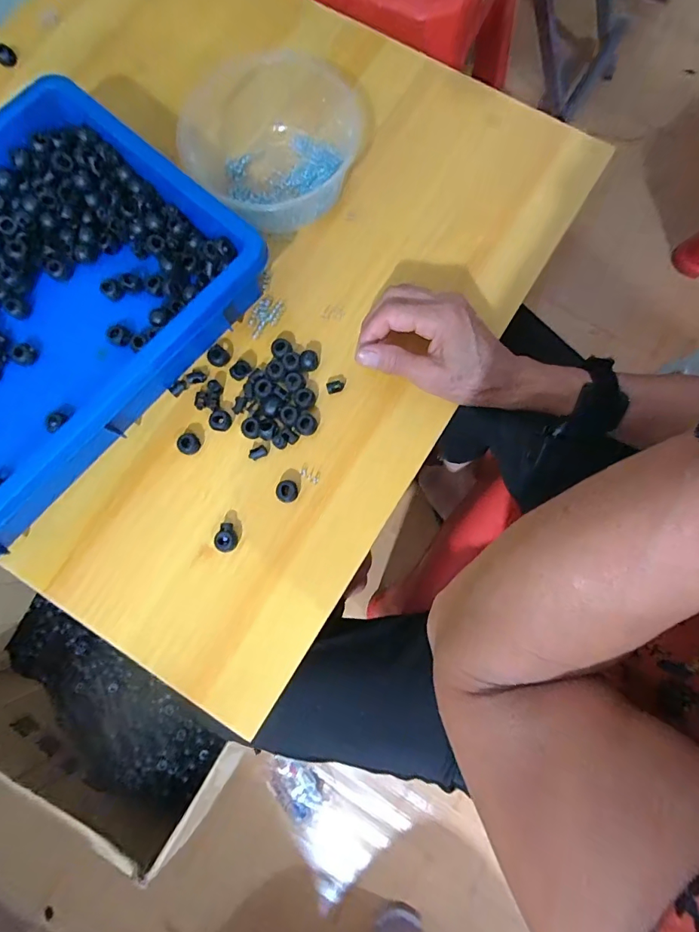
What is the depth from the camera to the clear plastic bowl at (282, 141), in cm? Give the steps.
Edges: (195, 89), (337, 200)
True span across the line of sight ~ 15.6 cm
Apparent span = sqrt((337 - 195)**2 + (200 - 89)**2) = 180 px
Focal length ~ 450 px
Depth = focal length * true span / apparent span = 450 * 15.6 / 180 = 39.0 cm
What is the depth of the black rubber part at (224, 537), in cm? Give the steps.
Edges: (225, 521), (225, 553)
True span across the line of sight ~ 2.4 cm
Apparent span = 553 - 521 = 32 px
Depth = focal length * true span / apparent span = 450 * 2.4 / 32 = 33.8 cm
